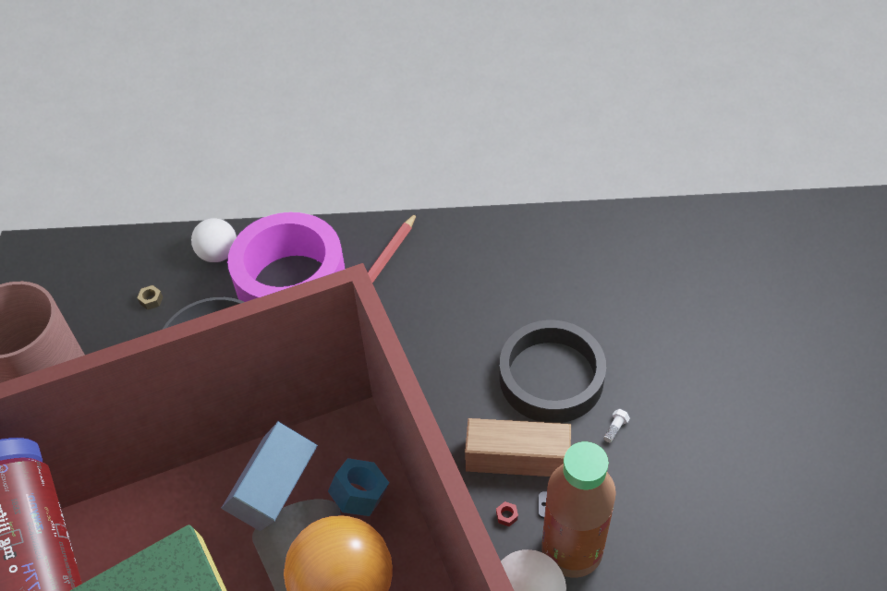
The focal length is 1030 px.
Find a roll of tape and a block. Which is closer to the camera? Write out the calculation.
Roll of tape: pixel (556, 336), depth ≈ 93.2 cm
Block: pixel (516, 447), depth ≈ 83.7 cm
Compare the depths: 83.7 < 93.2
Answer: block
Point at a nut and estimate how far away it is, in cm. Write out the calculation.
Position in the image: (362, 478)
Edge pixels: (334, 475), (380, 498)
Apparent span = √((380 - 334)² + (498 - 475)²) = 51 px
Actual span ≈ 4.0 cm
Distance = focal length × actual span / apparent span = 1030 × 4.0 / 51 = 80.8 cm
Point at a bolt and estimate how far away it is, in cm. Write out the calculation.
Position in the image: (616, 424)
Edge pixels: (603, 438), (624, 412)
Apparent span = √((624 - 603)² + (438 - 412)²) = 33 px
Actual span ≈ 2.9 cm
Distance = focal length × actual span / apparent span = 1030 × 2.9 / 33 = 90.5 cm
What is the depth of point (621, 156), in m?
2.13
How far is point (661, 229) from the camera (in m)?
1.02
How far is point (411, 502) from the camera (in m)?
0.85
